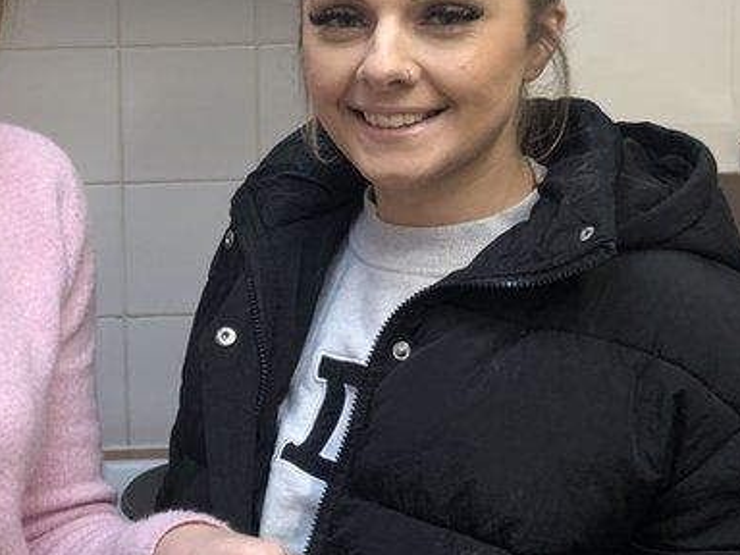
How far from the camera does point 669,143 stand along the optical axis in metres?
1.16

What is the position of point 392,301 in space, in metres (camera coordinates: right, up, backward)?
(0.02, -0.02, -1.12)

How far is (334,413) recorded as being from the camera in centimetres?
109

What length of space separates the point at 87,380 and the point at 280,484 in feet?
0.61

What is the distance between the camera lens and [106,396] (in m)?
1.78

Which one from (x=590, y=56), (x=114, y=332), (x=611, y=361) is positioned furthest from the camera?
(x=114, y=332)

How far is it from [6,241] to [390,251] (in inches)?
12.7

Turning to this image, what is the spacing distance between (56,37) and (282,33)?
11.6 inches

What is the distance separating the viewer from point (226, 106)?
1738 millimetres

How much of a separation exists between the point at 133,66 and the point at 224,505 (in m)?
0.77

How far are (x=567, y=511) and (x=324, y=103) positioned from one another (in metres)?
0.36

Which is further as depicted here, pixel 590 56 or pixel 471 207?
pixel 590 56

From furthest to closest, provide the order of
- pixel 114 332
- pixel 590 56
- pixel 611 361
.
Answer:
pixel 114 332 → pixel 590 56 → pixel 611 361

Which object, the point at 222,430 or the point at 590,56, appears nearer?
the point at 222,430

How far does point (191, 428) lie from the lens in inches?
46.8

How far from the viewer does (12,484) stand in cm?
100

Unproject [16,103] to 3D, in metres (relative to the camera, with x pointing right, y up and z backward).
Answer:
(-0.46, 0.23, -1.68)

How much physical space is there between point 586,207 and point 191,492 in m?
0.43

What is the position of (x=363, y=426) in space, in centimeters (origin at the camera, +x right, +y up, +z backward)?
(-1, -12, -105)

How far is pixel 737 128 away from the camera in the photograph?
1.50 metres

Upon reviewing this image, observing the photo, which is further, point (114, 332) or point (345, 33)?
point (114, 332)

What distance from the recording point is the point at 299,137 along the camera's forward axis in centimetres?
125

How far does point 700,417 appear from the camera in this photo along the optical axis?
976 mm
